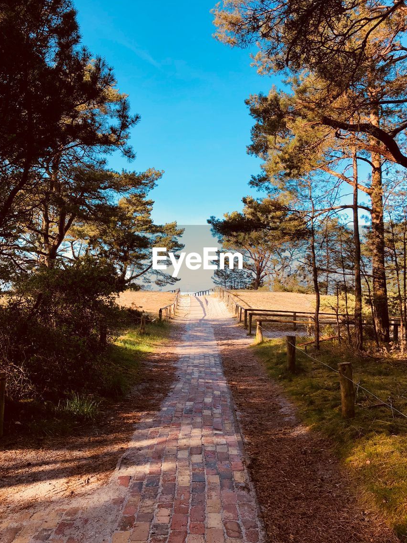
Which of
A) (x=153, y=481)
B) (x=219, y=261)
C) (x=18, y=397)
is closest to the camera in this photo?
(x=153, y=481)

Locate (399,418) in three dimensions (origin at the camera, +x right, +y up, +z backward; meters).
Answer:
(2.80, -2.10, -5.05)

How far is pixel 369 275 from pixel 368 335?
2577mm

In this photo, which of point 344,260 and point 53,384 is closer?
point 53,384

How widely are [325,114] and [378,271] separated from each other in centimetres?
490

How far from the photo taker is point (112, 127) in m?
6.07

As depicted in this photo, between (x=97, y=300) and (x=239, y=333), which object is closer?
(x=97, y=300)

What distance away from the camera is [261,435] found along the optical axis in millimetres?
5391

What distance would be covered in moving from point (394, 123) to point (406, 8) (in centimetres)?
256

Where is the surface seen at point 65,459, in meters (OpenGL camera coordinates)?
(-1.74, -2.36, -4.41)

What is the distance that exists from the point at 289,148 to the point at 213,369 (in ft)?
21.8

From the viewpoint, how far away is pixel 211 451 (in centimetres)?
464

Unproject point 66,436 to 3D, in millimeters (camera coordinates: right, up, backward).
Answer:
(-1958, -2365, -5010)

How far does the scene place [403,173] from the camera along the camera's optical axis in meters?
9.21

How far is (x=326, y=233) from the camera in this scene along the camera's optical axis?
384 inches

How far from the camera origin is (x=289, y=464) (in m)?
4.50

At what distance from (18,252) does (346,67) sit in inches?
251

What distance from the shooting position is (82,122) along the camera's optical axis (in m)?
5.98

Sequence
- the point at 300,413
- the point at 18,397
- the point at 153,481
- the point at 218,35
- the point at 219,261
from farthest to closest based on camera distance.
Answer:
the point at 219,261
the point at 218,35
the point at 300,413
the point at 18,397
the point at 153,481

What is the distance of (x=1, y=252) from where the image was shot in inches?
197

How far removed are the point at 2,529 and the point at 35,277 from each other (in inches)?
142

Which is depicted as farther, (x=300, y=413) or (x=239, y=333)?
(x=239, y=333)

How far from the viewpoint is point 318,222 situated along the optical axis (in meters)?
10.4
